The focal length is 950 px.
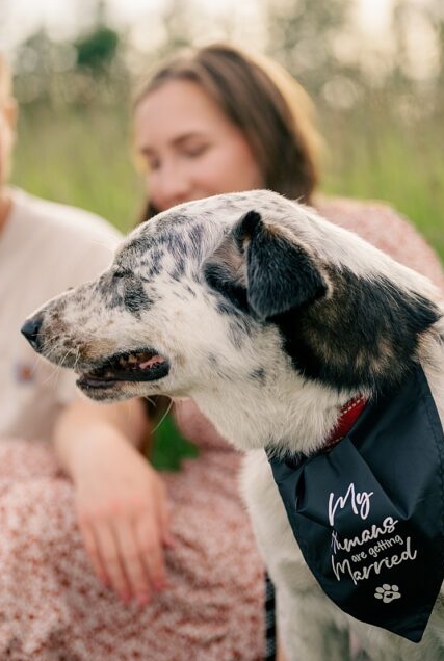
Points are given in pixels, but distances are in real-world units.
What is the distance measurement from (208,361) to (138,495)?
2.74 ft

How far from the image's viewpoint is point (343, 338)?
6.79 ft

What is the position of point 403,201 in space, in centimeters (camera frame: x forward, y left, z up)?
(484, -93, 66)

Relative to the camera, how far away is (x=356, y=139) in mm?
5320

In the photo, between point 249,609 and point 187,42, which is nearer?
point 249,609

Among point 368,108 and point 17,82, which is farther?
point 17,82

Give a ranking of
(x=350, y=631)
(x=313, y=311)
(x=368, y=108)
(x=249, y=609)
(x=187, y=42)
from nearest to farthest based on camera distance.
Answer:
(x=313, y=311)
(x=350, y=631)
(x=249, y=609)
(x=368, y=108)
(x=187, y=42)

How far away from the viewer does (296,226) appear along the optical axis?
2.09 m

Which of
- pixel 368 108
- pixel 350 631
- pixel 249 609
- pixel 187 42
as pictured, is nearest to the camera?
pixel 350 631

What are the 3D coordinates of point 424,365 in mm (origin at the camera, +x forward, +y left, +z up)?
(2173, -464, -80)

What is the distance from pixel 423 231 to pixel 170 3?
281 cm

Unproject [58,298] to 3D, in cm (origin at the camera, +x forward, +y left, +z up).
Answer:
(234, 40, 8)

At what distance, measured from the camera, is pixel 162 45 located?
271 inches

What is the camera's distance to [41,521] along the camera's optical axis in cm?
280

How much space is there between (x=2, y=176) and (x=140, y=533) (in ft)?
4.96

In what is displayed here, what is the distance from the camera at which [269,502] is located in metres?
2.35

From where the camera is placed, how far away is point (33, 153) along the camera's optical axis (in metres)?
6.41

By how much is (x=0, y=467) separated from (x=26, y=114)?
4320mm

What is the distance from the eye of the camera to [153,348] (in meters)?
2.18

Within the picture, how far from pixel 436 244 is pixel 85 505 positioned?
236cm

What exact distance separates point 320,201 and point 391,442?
4.75ft

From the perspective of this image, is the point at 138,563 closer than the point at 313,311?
No

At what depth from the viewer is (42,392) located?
11.4 ft
